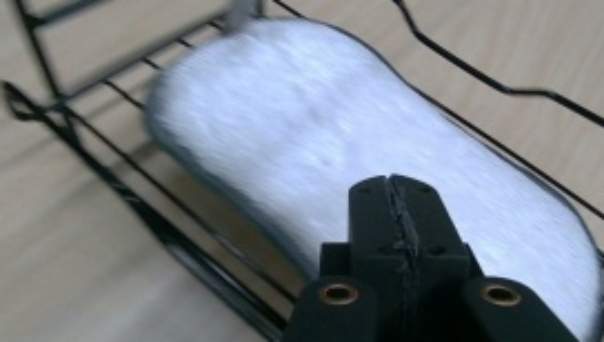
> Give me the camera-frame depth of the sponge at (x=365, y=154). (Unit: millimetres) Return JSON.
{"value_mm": 154}
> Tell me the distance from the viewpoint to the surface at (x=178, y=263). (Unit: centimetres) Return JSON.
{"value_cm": 18.3}
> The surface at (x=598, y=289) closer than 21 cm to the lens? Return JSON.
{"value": true}
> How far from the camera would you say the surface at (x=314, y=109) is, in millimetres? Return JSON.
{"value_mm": 160}
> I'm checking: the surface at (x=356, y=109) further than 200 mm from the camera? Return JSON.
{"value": false}
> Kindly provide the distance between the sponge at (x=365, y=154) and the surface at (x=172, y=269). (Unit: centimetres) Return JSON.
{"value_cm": 8.4}
